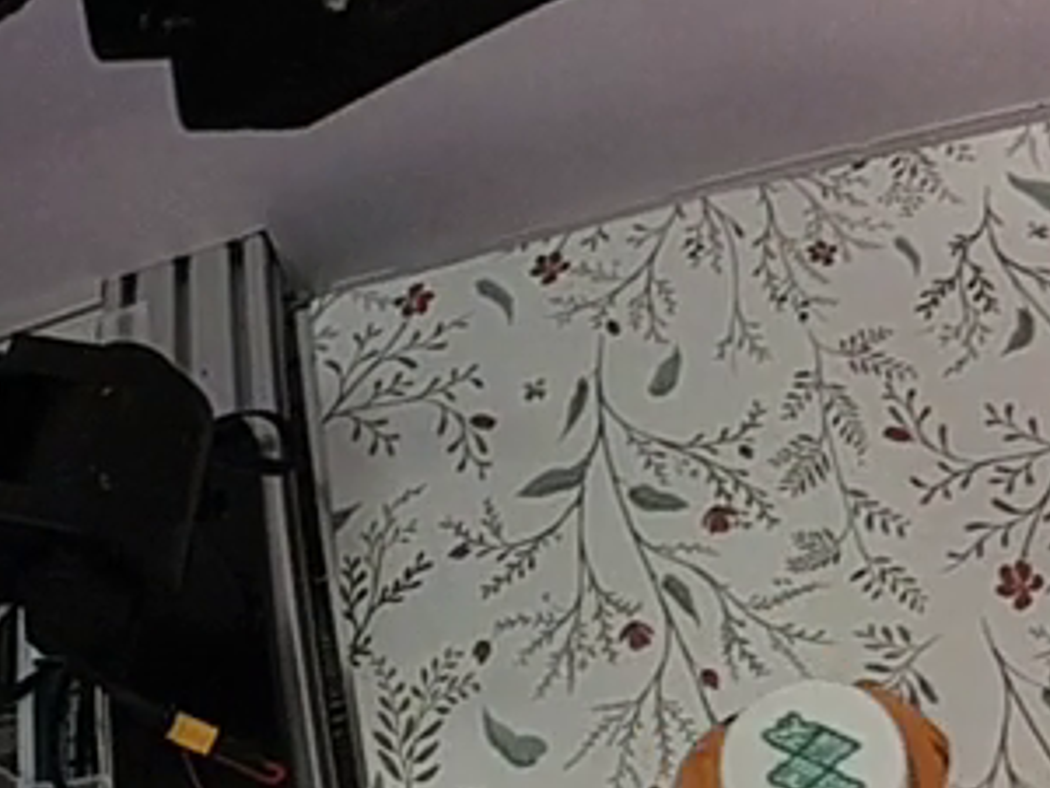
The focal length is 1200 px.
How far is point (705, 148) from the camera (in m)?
0.614
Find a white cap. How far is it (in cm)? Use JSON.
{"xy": [817, 768], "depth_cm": 17.5}
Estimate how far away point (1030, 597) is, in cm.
41.9
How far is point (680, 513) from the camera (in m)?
0.456
